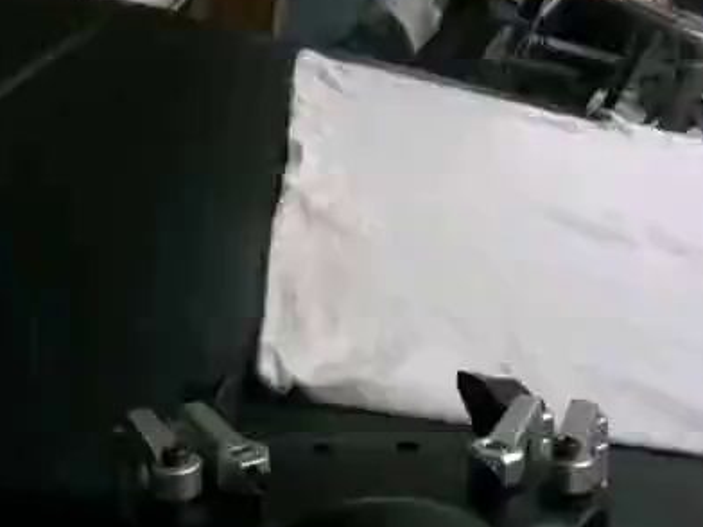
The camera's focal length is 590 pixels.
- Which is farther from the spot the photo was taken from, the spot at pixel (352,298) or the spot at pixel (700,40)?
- the spot at pixel (700,40)
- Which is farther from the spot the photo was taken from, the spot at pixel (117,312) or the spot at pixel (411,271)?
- the spot at pixel (411,271)
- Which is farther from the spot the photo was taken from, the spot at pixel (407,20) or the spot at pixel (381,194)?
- the spot at pixel (407,20)
